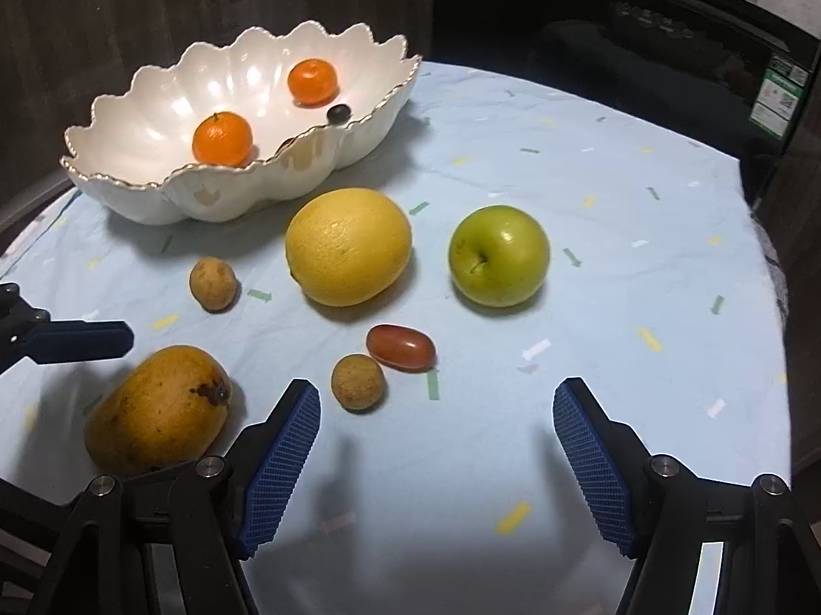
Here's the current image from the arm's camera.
grip width for the yellow fruit @ (347,242):
56 millimetres
depth reading for the white scalloped bowl:
258 millimetres
the yellow fruit @ (347,242) distance from lens:
165 millimetres
Distance (the yellow fruit @ (347,242), the small round brown fruit @ (212,281)):
77 millimetres
